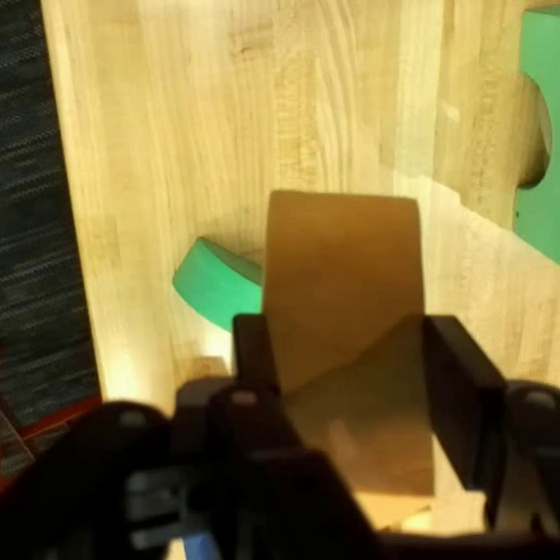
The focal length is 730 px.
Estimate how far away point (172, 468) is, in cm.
11.4
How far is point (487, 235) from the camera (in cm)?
51.4
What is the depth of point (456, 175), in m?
0.49
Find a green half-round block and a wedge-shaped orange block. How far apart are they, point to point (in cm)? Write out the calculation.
Green half-round block: at (218, 284), depth ≈ 45.6 cm
Wedge-shaped orange block: at (346, 274), depth ≈ 17.5 cm
Difference across the image ≈ 3.1 cm
Depth difference = 45.6 − 17.5 = 28.1 cm
Distance = √(difference across the image² + depth difference²) = √(3.1² + 28.1²) = 28.3 cm
